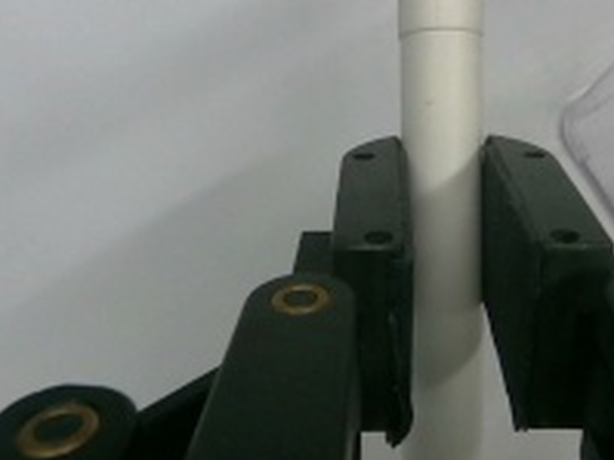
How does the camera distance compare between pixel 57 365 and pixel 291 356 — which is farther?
pixel 57 365

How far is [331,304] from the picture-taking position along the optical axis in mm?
71

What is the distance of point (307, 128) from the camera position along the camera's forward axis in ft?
0.52

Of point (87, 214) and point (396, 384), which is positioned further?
point (87, 214)

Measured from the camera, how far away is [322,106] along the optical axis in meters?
0.16

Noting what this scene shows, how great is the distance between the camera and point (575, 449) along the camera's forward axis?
0.14m

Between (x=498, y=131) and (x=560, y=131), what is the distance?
0.01m

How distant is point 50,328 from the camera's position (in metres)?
0.15

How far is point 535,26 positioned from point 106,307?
0.12m

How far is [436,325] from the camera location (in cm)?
10.1

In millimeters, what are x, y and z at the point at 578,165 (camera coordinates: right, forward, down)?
(65, 153, -16)

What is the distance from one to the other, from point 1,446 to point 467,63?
0.08 m

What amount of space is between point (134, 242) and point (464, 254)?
3.19 inches

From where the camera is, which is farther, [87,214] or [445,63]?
[87,214]

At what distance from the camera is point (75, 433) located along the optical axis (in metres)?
0.06

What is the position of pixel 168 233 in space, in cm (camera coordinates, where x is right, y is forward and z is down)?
(-3.0, 15.5, 0.1)

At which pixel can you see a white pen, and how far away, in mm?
[439,165], 103 mm

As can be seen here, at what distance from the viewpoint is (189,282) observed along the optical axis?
15.3 centimetres
